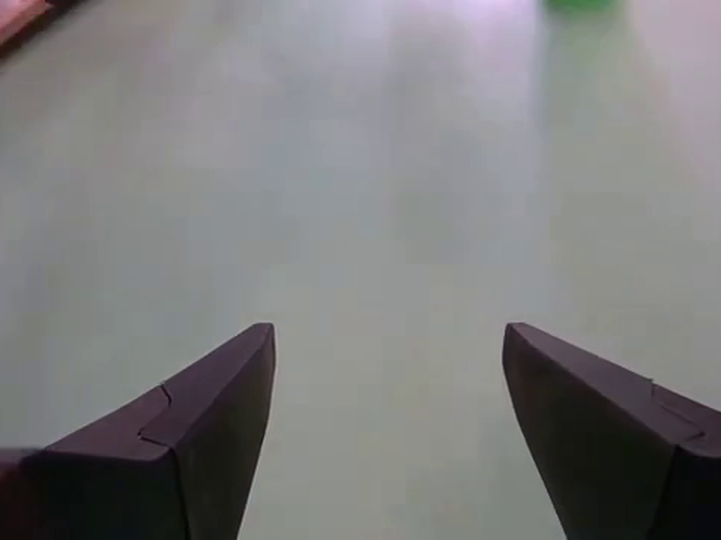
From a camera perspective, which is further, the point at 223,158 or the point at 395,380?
the point at 223,158

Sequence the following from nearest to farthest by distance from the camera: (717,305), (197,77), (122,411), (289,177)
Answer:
(122,411)
(717,305)
(289,177)
(197,77)

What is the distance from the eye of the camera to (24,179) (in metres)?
0.47

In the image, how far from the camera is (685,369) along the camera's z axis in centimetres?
22.2

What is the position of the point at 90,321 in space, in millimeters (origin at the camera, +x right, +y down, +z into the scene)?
(-201, 39, 360)

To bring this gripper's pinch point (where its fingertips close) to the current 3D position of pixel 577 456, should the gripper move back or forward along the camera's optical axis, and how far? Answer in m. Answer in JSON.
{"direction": "back", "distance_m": 0.029}

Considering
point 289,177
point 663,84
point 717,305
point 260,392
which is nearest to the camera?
point 260,392

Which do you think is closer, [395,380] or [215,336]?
[395,380]

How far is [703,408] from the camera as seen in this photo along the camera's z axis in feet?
0.23

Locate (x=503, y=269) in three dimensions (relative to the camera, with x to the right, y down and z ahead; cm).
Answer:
(7.9, 0.0, 27.1)

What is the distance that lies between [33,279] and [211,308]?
7.46 inches

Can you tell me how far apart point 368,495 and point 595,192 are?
0.665ft

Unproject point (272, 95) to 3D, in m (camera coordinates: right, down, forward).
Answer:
(-0.071, -0.141, 0.392)

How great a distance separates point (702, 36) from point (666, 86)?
0.132ft

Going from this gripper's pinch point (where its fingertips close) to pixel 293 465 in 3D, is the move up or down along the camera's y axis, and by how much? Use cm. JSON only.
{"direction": "down", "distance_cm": 8.9}

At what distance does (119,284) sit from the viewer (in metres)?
0.37

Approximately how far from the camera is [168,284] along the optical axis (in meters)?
0.35

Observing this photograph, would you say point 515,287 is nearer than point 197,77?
Yes

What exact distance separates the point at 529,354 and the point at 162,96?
443 mm

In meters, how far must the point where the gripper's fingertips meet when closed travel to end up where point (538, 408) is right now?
0.03

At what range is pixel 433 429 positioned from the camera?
24.9cm

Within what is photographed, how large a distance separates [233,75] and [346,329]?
0.26m

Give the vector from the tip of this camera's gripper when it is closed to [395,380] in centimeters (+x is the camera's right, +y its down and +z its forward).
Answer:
(1.0, 4.2, 15.6)

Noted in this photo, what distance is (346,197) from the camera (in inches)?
12.87

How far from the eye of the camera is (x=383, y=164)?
0.33 metres

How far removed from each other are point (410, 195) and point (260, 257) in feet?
0.36

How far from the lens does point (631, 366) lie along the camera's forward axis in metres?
0.23
